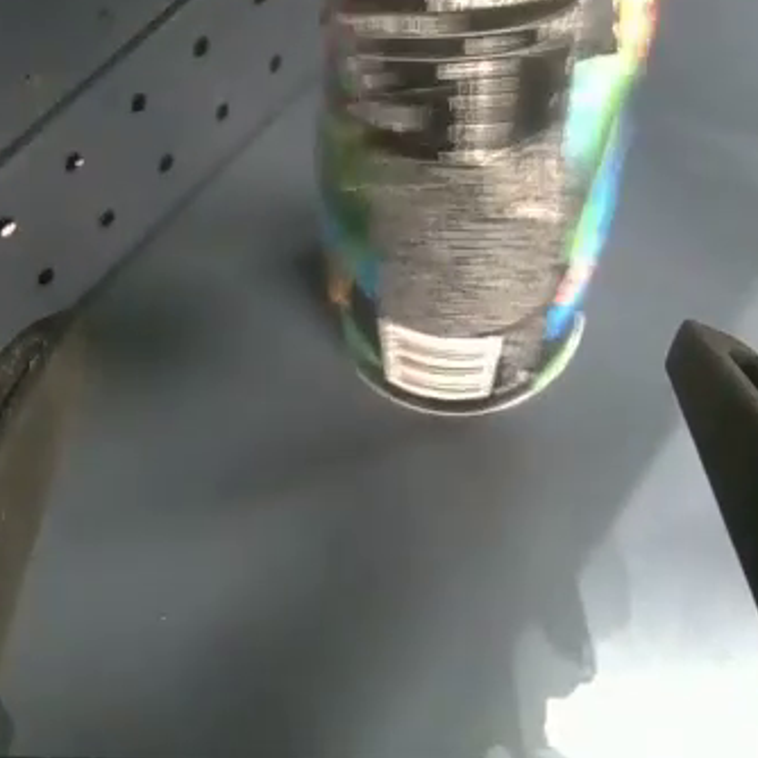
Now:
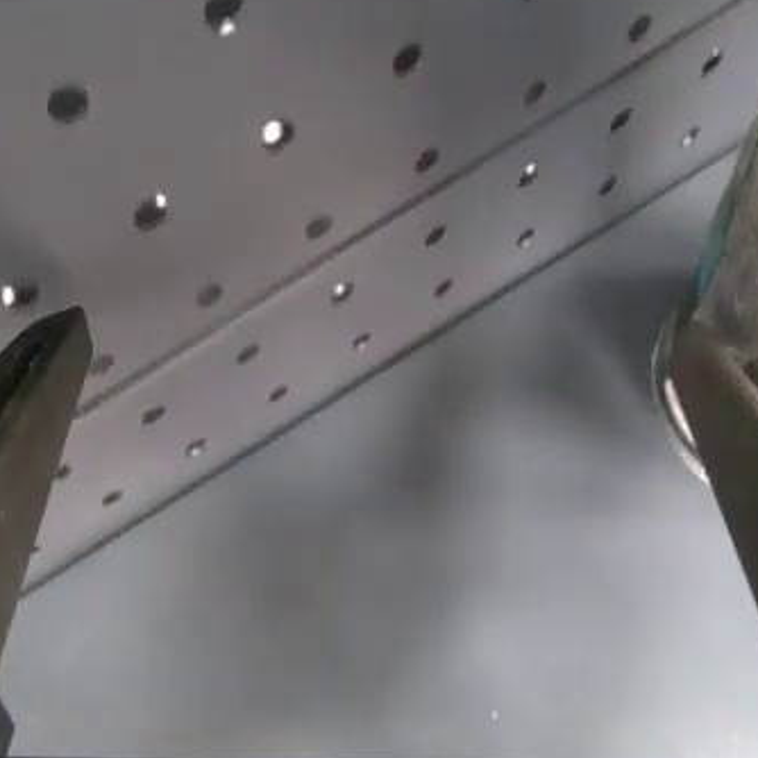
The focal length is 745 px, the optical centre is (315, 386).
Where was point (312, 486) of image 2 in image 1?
out of view
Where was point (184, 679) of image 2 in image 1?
out of view
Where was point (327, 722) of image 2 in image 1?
[34, 691]
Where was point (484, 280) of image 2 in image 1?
[86, 265]
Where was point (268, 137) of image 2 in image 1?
out of view
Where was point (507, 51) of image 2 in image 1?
out of view
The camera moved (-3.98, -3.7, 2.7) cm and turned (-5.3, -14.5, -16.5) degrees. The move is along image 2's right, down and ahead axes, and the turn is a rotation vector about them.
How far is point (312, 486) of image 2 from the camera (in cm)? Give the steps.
Same point in image 1: out of view, so can't triangulate
Estimated depth ≈ 19.3 cm
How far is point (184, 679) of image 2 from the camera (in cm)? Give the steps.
Same point in image 1: out of view, so can't triangulate
Estimated depth ≈ 18.2 cm
